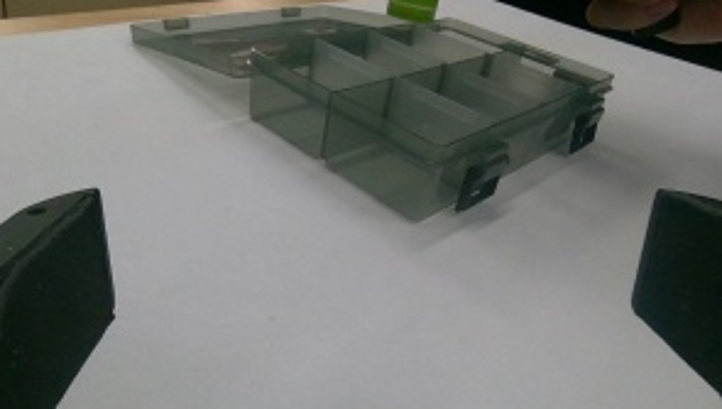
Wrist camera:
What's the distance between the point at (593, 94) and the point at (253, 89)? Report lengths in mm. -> 201
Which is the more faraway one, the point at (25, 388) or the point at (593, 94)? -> point at (593, 94)
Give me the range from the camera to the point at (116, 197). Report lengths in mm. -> 223
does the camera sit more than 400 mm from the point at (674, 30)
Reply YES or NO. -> NO
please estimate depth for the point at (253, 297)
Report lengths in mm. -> 191
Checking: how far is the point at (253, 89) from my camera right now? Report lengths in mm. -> 294
